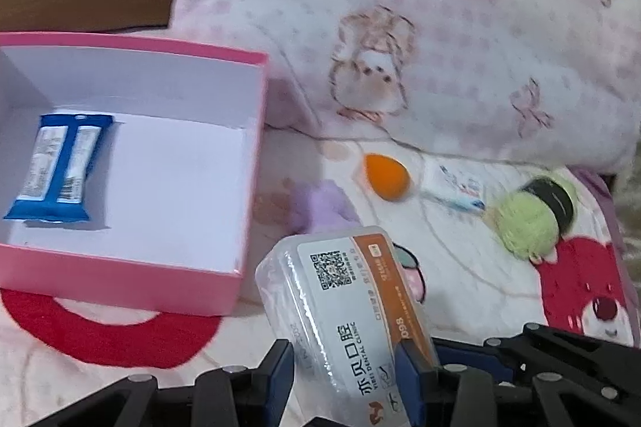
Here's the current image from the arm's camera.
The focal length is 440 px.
Q1. Drawing a vertical divider line midway between the green yarn ball and the purple plush, which side of it is the green yarn ball on, left or right?
A1. Right.

Q2. Starting at the purple plush and applying the offset to the blue packet at (57, 169) twice, on which side of the blue packet at (57, 169) do you land, right or left?
A2. Left.

